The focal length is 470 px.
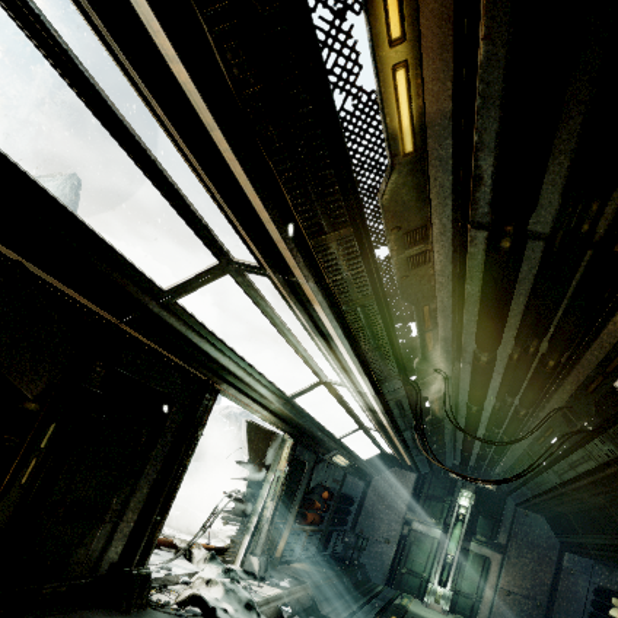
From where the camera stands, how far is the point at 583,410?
19.1ft

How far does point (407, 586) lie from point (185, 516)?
807cm

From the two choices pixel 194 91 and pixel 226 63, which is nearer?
pixel 226 63

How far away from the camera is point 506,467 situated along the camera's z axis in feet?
40.6

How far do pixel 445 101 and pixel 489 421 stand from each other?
24.6 ft

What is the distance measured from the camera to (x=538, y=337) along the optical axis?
17.0 feet

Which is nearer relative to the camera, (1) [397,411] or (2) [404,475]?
(1) [397,411]

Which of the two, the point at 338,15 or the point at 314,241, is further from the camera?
the point at 314,241

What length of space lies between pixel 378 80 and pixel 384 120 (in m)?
0.26

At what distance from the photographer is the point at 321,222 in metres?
3.58

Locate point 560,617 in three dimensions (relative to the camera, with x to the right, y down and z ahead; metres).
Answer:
(8.09, 9.92, 13.15)

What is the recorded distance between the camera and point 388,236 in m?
3.89

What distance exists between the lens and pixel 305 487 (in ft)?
34.1

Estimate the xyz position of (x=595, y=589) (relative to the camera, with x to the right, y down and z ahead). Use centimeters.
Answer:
(900, 881, 1282)

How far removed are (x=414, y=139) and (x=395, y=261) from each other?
4.26 feet

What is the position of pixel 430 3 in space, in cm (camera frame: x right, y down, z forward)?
(60, -145, 239)

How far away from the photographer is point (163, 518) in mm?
5654

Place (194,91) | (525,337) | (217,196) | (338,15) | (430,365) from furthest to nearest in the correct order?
(430,365)
(525,337)
(217,196)
(194,91)
(338,15)

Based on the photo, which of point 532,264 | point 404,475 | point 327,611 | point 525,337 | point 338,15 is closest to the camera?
point 338,15

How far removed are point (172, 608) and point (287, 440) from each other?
12.6 ft

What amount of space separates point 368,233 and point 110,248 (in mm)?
2037

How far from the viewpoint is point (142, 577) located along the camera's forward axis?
527 centimetres

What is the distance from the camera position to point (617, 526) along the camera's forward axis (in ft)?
28.0
